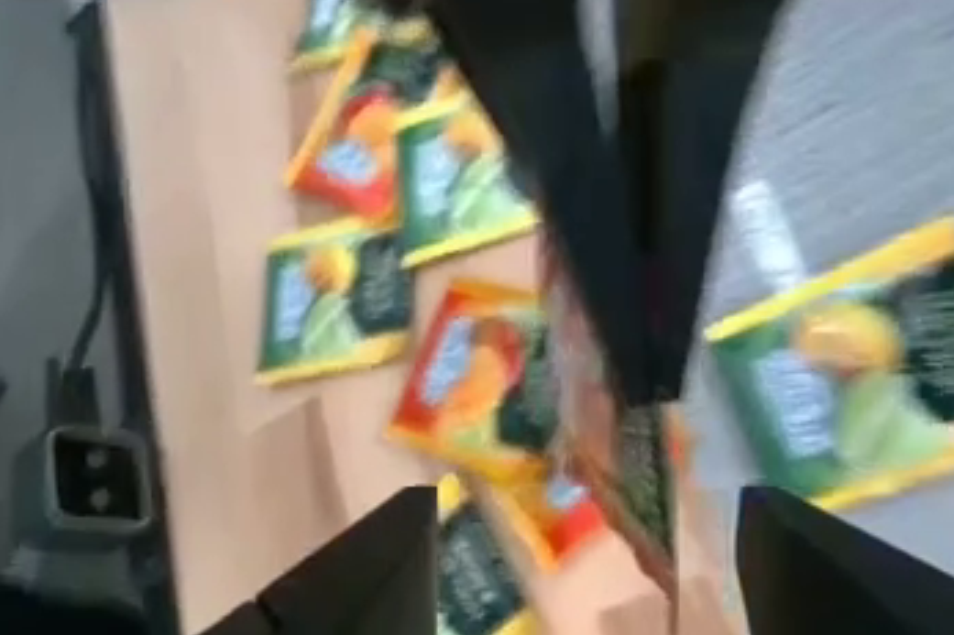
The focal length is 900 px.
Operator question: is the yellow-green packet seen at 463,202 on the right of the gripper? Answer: No.
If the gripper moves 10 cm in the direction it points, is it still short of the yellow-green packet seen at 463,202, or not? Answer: Yes.
